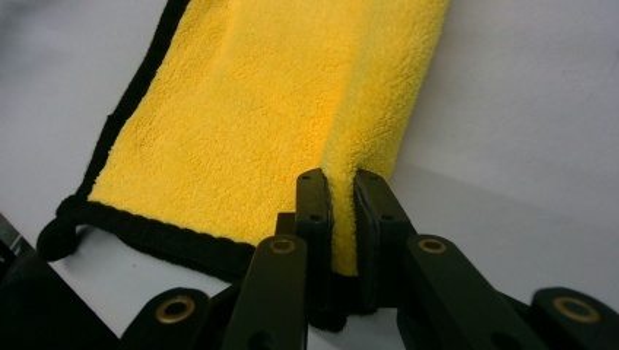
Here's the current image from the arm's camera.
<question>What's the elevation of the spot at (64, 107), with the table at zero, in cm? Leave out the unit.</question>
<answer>0.0</answer>
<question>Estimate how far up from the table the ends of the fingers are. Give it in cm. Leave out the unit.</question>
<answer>1.6</answer>
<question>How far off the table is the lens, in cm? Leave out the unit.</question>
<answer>11.9</answer>
